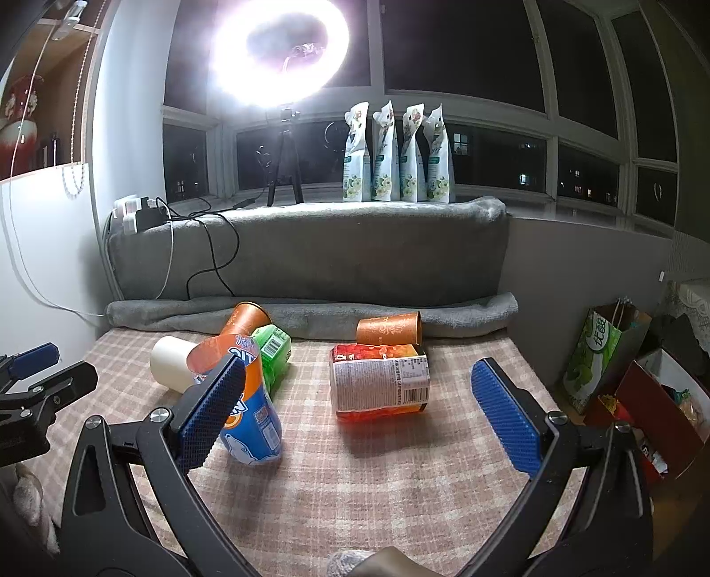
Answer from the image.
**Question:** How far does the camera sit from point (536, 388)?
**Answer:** Approximately 11.1 inches.

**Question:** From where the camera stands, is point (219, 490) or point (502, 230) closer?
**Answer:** Pretty sure it's point (219, 490).

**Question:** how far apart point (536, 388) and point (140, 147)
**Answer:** Approximately 41.0 inches.

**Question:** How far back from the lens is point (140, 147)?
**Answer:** Point (140, 147) sits about 21.1 inches away.

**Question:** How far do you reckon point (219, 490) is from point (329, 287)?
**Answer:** About 13.7 inches.

